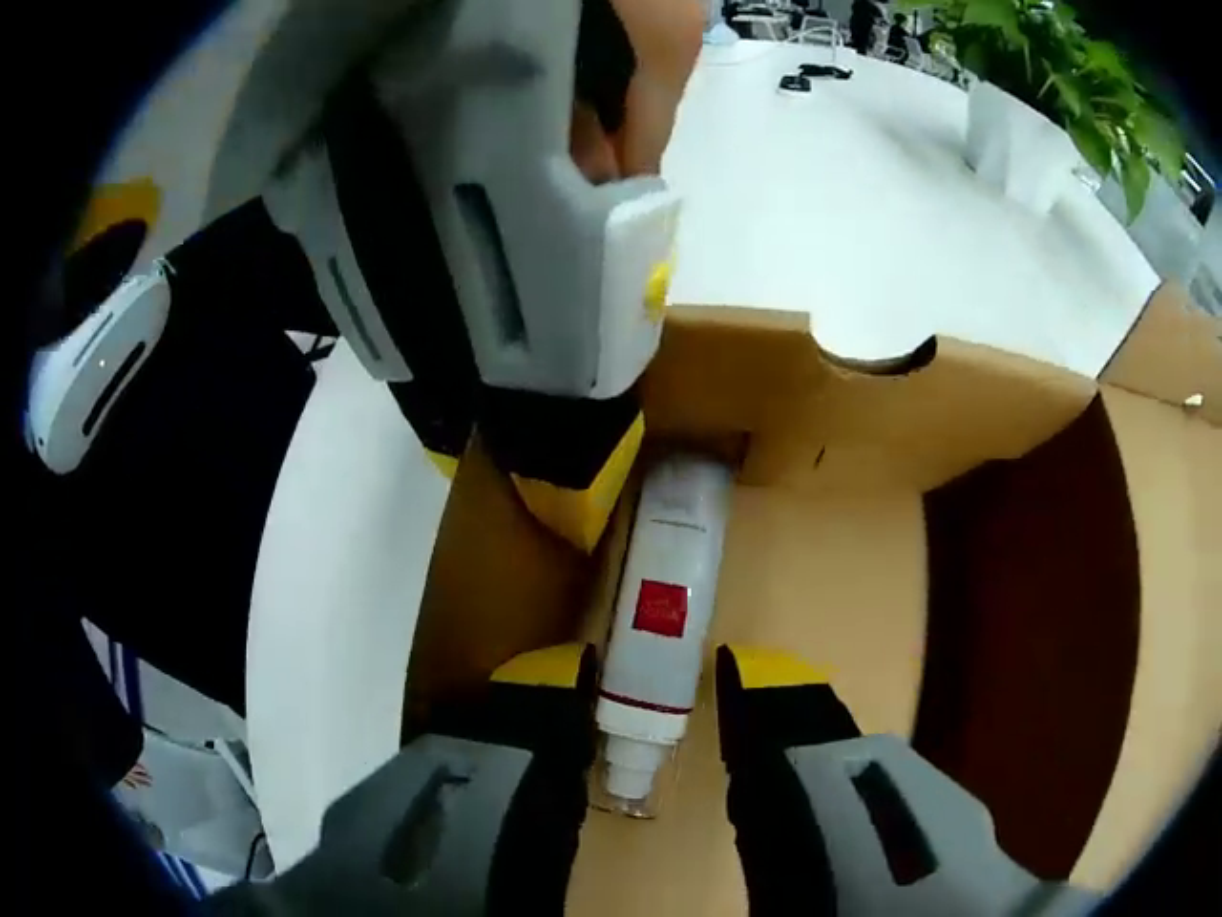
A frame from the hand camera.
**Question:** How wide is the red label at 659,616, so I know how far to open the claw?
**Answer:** Around 0.6 inches.

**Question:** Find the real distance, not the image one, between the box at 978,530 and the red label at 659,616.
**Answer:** Around 4.9 inches.

